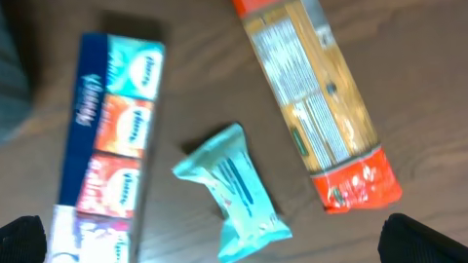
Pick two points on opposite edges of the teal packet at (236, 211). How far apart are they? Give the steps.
Real size: about 12.1 cm
Edge pixels: (204, 142), (255, 251)
Size in pixels = sqrt((255 - 204)^2 + (251 - 142)^2) = 120 px
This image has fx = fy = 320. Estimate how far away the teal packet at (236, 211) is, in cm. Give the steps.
Distance = focal length * real size / size in pixels = 320 * 12.1 / 120 = 32.3 cm
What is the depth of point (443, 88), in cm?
37.9
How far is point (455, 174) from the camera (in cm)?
38.2
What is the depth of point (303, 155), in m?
0.341
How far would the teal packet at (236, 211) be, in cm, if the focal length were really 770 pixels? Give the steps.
Distance = focal length * real size / size in pixels = 770 * 12.1 / 120 = 77.6 cm
